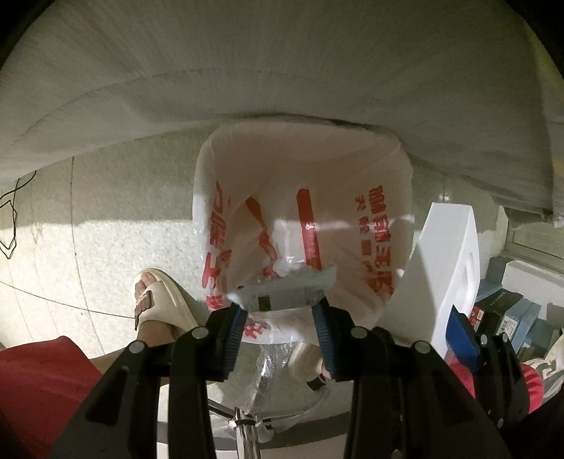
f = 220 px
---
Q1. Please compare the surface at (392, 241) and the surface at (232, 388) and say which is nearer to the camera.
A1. When the surface at (392, 241) and the surface at (232, 388) are compared by distance to the camera, the closer is the surface at (392, 241).

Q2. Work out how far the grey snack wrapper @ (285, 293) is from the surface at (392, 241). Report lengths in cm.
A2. Taking depth into account, the grey snack wrapper @ (285, 293) and the surface at (392, 241) are 20.1 cm apart.

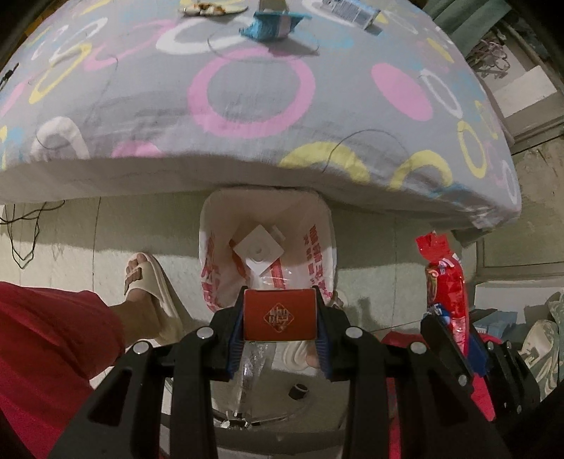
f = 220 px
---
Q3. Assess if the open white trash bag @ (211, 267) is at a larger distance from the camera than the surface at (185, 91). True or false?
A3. True.

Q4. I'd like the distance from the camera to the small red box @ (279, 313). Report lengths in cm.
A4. The small red box @ (279, 313) appears at a camera distance of 9.2 cm.

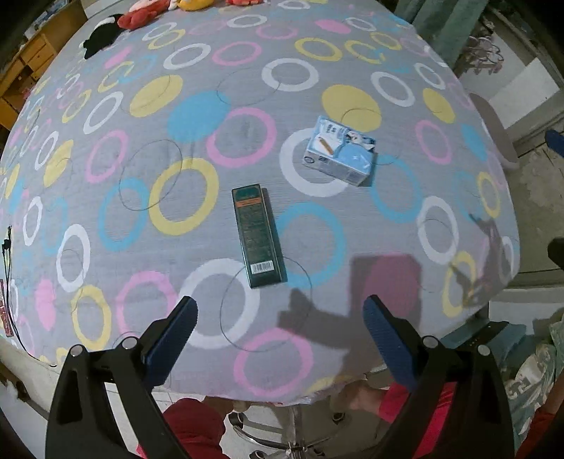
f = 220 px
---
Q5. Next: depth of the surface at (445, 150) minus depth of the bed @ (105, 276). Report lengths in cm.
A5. Behind the bed @ (105, 276), at a greater camera distance, sits the surface at (445, 150), by 7.7 cm.

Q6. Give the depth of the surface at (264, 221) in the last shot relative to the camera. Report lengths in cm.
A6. The camera is separated from the surface at (264, 221) in the last shot by 24.5 cm.

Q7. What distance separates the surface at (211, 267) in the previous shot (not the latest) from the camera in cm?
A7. The surface at (211, 267) in the previous shot (not the latest) is at a depth of 35.2 cm.

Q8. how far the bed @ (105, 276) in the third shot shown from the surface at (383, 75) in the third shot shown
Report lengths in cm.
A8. The direct distance between the bed @ (105, 276) in the third shot shown and the surface at (383, 75) in the third shot shown works out to 62.5 cm.

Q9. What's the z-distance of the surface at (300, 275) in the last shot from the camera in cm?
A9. From the lens, the surface at (300, 275) in the last shot is about 25.3 cm away.

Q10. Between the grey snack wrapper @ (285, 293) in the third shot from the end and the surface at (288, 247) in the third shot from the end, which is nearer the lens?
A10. Of the surface at (288, 247) in the third shot from the end and the grey snack wrapper @ (285, 293) in the third shot from the end, the shallower in depth is the grey snack wrapper @ (285, 293) in the third shot from the end.

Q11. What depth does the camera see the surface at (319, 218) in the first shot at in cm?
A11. The z-distance from the camera to the surface at (319, 218) in the first shot is 39.8 cm.

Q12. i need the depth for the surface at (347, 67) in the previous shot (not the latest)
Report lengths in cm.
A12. The distance from the camera to the surface at (347, 67) in the previous shot (not the latest) is 16.3 cm.

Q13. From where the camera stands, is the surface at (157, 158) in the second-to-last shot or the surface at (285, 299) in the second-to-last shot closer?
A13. Out of the surface at (157, 158) in the second-to-last shot and the surface at (285, 299) in the second-to-last shot, closest to the camera is the surface at (285, 299) in the second-to-last shot.

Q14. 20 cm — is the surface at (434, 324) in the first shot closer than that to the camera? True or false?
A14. True.

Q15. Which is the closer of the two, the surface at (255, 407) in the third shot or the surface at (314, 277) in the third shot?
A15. In the depth comparison of the surface at (255, 407) in the third shot and the surface at (314, 277) in the third shot, the closer one is the surface at (314, 277) in the third shot.

